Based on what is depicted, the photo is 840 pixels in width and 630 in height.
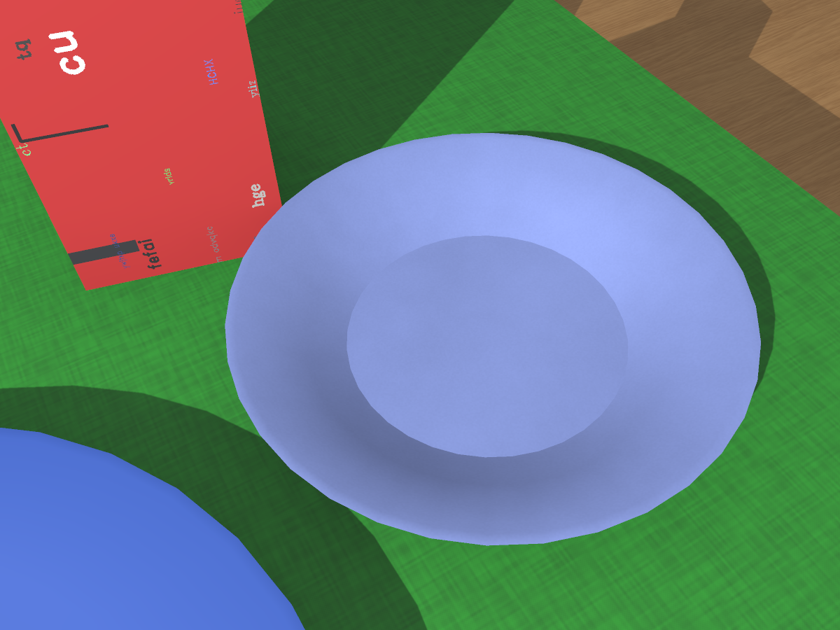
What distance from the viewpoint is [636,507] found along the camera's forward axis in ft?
0.692

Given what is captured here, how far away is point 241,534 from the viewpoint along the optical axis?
0.232 meters

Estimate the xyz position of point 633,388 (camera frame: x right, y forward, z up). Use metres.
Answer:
(0.065, 0.253, -0.022)

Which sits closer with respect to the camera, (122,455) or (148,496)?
(148,496)

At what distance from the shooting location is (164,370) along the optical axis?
0.269 m

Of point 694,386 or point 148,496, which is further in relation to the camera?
point 694,386

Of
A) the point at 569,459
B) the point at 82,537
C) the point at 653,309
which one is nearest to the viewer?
the point at 82,537

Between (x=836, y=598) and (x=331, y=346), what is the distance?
158mm

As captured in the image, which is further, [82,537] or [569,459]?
[569,459]

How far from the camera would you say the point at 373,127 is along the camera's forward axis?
34.7 centimetres

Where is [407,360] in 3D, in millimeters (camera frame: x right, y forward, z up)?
(-4, 264, -14)

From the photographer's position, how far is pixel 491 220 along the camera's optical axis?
30.0 centimetres

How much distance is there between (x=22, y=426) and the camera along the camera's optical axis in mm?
256

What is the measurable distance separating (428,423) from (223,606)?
79 millimetres

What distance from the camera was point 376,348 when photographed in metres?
0.268

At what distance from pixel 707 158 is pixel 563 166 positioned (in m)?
0.069

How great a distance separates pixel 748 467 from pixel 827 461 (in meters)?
0.023

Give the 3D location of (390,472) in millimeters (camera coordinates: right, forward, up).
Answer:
(-8, 229, -43)

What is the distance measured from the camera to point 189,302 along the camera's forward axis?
28.7 cm

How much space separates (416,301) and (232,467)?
3.18 inches

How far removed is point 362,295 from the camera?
11.12 inches

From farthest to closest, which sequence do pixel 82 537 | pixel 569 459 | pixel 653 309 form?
1. pixel 653 309
2. pixel 569 459
3. pixel 82 537

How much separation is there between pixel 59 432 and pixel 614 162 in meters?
0.204
